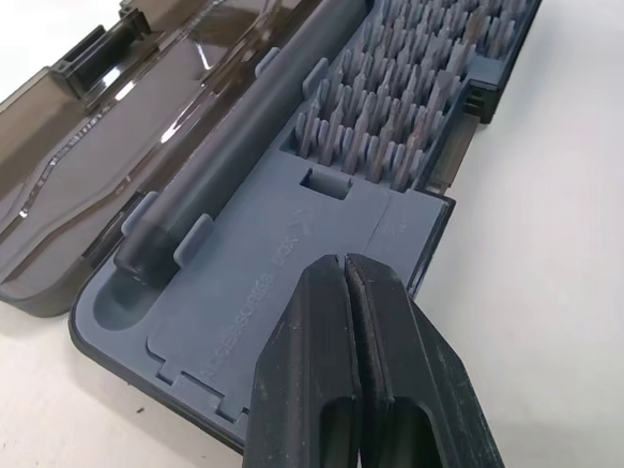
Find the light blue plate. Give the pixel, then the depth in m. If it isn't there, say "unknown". unknown
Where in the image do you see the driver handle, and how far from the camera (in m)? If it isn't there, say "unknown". column 245, row 138, 0.12 m
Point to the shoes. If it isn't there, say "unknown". unknown
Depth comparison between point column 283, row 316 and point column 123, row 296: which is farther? Point column 123, row 296
